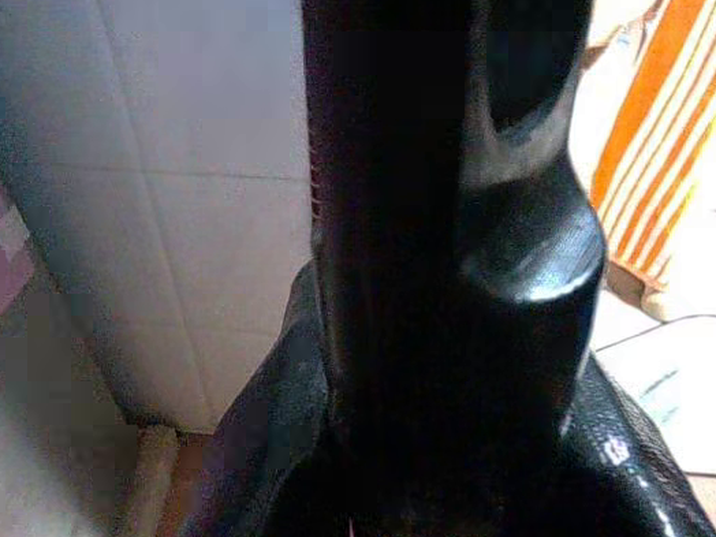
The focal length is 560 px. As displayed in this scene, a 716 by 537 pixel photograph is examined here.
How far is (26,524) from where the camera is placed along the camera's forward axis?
21.87 inches

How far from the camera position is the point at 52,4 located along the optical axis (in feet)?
1.658

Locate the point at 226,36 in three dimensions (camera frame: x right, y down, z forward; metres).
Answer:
(-0.119, -0.210, 0.505)

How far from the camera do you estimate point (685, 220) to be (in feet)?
3.522

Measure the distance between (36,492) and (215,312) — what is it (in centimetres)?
27.7

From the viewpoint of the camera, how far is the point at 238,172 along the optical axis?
23.55 inches

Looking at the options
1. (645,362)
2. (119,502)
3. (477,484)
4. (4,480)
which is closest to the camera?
(477,484)

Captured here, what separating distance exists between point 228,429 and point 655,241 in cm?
123.2

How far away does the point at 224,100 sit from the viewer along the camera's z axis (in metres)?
0.546

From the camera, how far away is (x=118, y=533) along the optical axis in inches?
29.24

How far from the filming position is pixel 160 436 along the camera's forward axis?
0.862 meters

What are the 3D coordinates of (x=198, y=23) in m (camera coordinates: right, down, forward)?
(-0.142, -0.219, 0.501)

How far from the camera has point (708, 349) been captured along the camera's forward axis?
104.9 centimetres

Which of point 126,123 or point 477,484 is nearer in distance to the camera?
point 477,484

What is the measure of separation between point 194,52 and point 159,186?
0.543 ft

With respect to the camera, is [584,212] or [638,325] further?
[638,325]

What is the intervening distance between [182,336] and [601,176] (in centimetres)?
89.4

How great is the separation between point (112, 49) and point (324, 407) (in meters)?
0.561

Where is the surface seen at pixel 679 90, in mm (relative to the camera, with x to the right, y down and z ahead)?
(595, -329, 997)

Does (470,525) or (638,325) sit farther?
(638,325)

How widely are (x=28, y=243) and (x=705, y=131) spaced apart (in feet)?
3.572

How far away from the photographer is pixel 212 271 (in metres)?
0.695

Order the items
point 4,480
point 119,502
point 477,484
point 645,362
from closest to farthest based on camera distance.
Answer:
point 477,484, point 4,480, point 119,502, point 645,362
